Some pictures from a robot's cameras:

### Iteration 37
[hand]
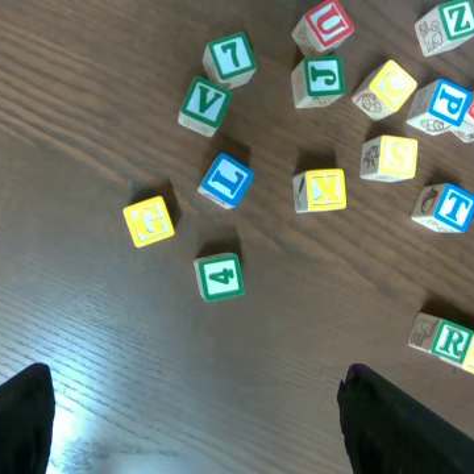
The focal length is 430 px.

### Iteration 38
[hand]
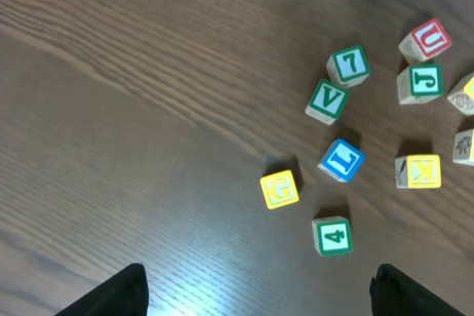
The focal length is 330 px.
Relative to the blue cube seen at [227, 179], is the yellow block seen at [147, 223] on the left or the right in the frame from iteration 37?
Left.
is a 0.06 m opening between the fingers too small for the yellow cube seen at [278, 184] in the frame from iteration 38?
No.
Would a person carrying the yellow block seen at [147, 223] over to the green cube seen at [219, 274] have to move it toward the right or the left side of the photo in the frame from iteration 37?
Right.
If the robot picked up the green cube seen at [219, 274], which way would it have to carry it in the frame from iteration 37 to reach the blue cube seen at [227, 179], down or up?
Up.
